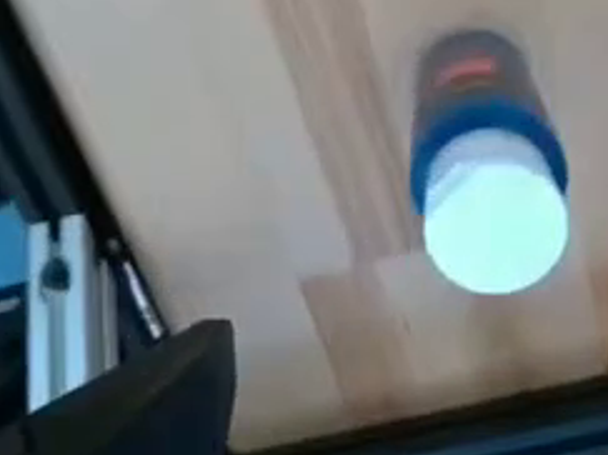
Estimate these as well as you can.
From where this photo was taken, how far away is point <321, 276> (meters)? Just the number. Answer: 0.271
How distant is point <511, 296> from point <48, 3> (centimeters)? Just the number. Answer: 16.7
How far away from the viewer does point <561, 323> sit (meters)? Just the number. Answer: 0.266
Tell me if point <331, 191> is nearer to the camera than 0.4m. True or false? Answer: true
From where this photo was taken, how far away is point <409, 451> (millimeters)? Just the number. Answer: 279
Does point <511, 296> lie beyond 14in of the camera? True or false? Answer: false
